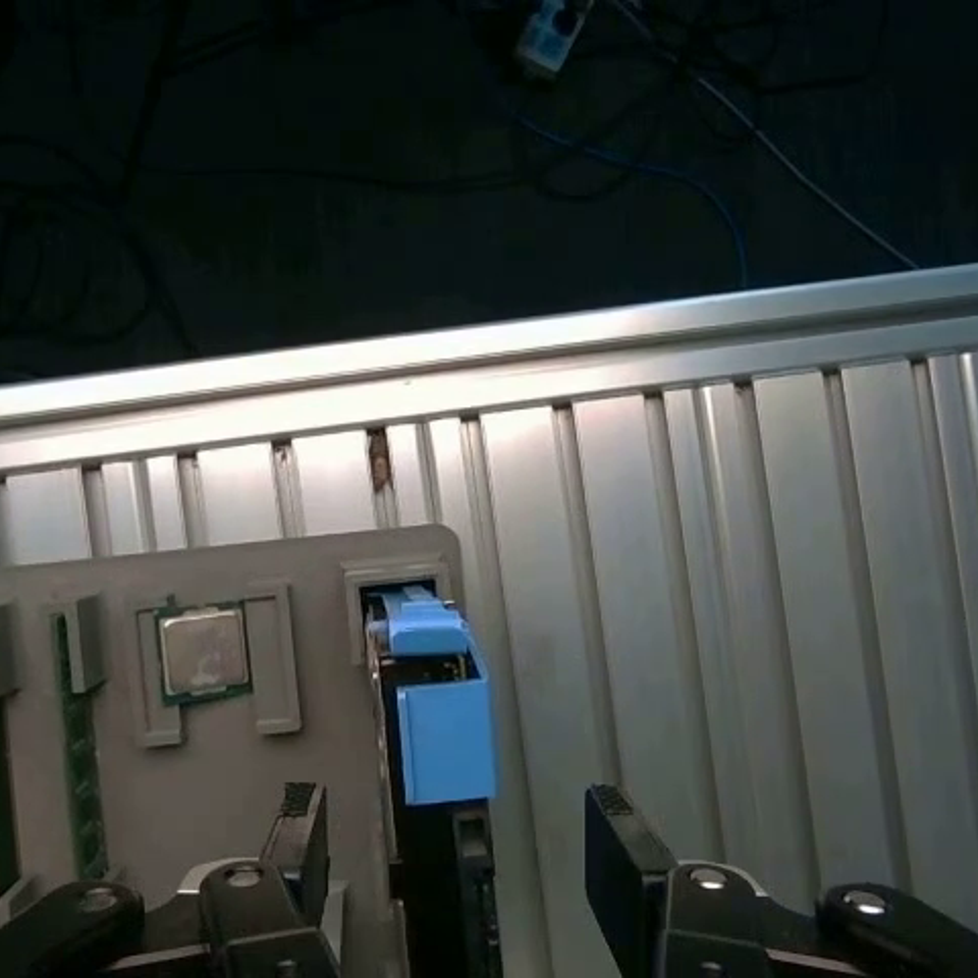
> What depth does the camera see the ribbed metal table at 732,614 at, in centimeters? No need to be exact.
Around 35 centimeters
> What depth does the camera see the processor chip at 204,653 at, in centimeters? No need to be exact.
Around 32 centimeters
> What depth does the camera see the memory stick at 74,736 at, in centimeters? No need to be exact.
Around 31 centimeters
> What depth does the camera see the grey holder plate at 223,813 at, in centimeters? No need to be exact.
Around 33 centimeters
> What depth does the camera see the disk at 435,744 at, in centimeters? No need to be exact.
Around 18 centimeters
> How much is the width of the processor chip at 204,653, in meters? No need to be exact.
Around 0.03 meters
